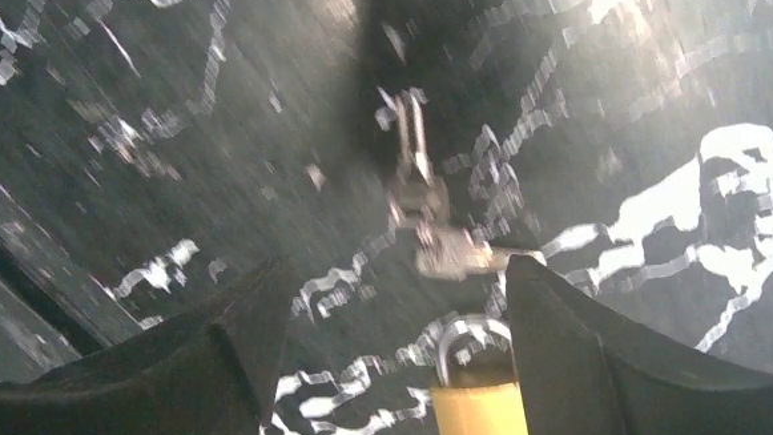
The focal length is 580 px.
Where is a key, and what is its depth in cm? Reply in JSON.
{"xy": [419, 192], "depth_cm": 17.8}
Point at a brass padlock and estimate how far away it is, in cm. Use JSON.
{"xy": [478, 410], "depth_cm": 19.9}
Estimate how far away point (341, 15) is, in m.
0.157
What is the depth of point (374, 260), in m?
0.191
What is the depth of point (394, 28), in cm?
15.7
